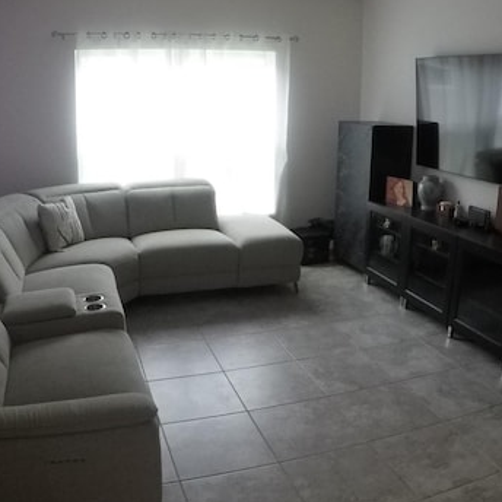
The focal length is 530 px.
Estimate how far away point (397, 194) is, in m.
4.27
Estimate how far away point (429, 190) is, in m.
4.12
